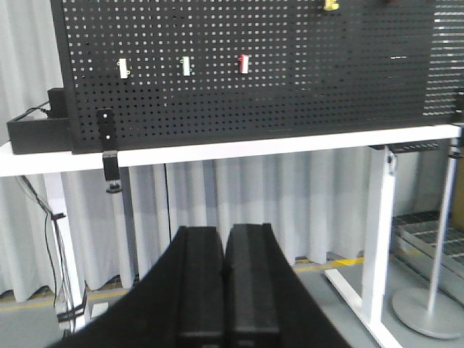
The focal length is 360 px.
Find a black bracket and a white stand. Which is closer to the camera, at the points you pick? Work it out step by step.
Black bracket: at (104, 114), depth ≈ 76.1 cm
White stand: at (366, 307), depth ≈ 139.7 cm
Depths: 76.1 < 139.7
Closer to the camera: black bracket
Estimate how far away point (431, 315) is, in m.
1.422
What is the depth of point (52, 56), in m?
1.377
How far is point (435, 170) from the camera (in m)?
1.976
